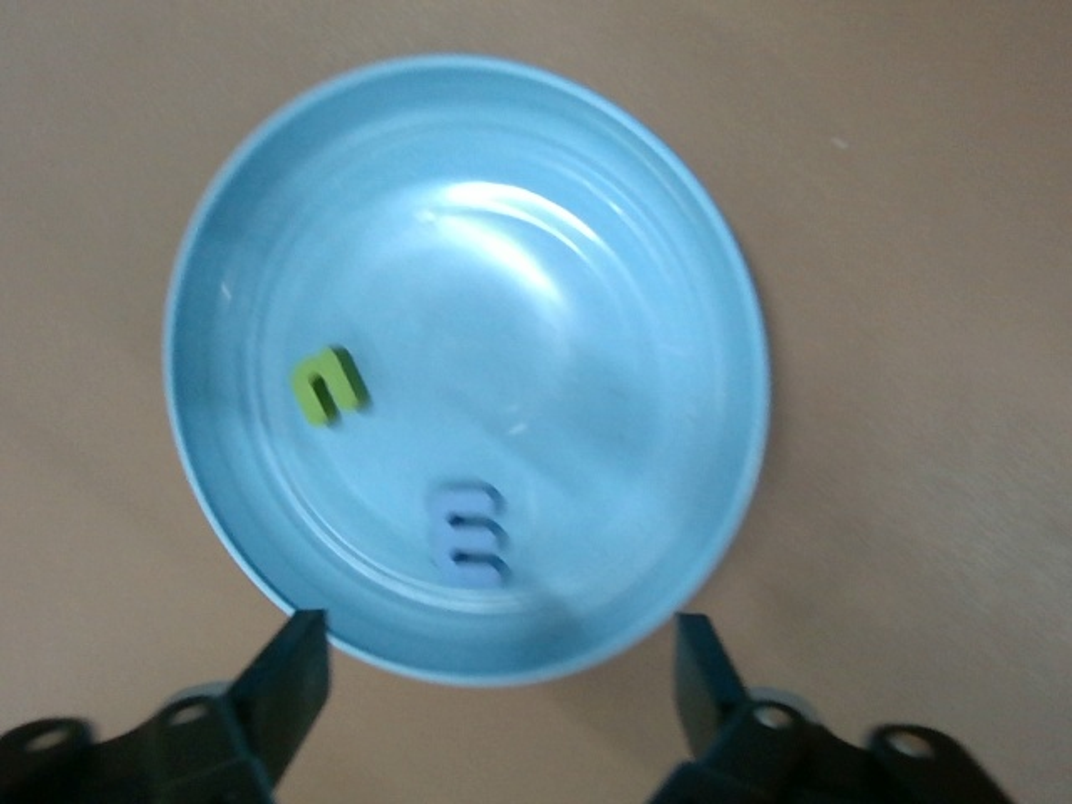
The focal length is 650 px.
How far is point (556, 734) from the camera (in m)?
0.25
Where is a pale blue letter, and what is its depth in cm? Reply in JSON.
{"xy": [464, 531], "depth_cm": 23.0}
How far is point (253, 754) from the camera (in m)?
0.10
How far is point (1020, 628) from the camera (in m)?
0.21
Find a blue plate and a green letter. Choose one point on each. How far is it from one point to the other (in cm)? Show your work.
Blue plate: pixel (704, 302), depth ≈ 19.3 cm
Green letter: pixel (329, 384), depth ≈ 22.9 cm
Difference across the image ≈ 12.5 cm
Depth difference = 22.9 - 19.3 = 3.6 cm
Straight-line distance = sqrt(difference across the image^2 + depth difference^2) = sqrt(12.5^2 + 3.6^2) = 13.0 cm
